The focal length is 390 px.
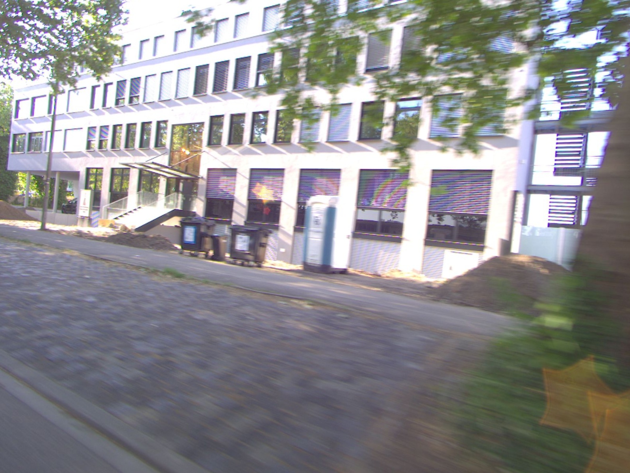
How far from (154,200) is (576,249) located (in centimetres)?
2855

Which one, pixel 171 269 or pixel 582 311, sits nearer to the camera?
pixel 582 311

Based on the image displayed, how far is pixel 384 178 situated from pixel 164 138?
19647mm

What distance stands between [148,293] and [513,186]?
14306 millimetres

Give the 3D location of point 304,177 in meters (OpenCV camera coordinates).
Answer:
(-0.55, -3.04, 21.16)

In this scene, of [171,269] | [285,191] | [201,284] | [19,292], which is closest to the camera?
[19,292]

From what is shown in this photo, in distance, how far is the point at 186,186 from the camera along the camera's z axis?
979 inches

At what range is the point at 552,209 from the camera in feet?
81.2

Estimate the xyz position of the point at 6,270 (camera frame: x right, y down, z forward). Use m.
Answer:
(-6.43, 0.68, 8.19)

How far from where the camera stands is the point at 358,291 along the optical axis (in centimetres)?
906

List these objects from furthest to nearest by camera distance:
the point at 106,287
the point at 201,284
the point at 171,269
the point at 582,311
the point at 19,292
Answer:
1. the point at 171,269
2. the point at 201,284
3. the point at 106,287
4. the point at 19,292
5. the point at 582,311

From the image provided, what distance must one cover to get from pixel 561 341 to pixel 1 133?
73624 mm

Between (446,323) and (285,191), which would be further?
(285,191)

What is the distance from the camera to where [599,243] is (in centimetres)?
312

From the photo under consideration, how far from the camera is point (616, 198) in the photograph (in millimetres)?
3052

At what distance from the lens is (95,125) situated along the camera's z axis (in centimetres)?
3240

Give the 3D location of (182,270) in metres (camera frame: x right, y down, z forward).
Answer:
(-3.34, 0.82, 9.80)

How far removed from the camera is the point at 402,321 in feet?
20.9

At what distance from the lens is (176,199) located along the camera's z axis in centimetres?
2689

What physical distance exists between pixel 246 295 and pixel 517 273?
6.02 m

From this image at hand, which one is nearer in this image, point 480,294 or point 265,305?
point 265,305

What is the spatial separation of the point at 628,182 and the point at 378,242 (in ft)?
51.3

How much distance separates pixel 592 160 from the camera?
3300mm
